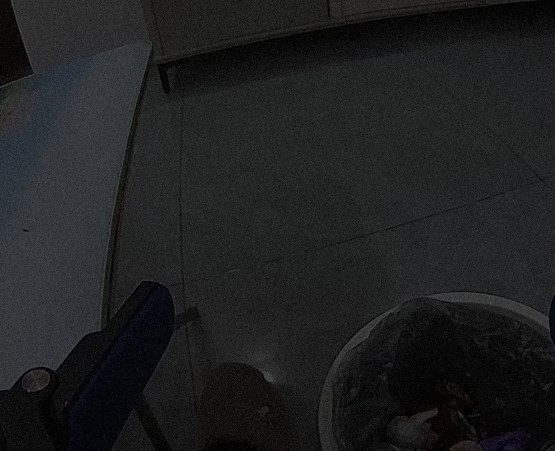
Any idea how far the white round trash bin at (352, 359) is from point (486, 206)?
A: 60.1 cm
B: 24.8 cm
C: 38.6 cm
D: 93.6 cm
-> A
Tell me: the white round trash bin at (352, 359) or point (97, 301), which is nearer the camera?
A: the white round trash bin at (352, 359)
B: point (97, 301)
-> B
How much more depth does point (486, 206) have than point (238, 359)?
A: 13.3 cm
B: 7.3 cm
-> A
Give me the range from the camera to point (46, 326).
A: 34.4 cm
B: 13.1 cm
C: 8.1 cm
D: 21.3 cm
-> D
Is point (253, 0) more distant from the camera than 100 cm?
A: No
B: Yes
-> B
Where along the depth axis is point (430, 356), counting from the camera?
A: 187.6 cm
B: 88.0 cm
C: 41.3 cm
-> C
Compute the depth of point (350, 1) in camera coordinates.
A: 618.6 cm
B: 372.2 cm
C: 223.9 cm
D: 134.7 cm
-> D
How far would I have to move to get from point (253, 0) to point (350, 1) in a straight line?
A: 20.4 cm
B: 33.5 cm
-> B
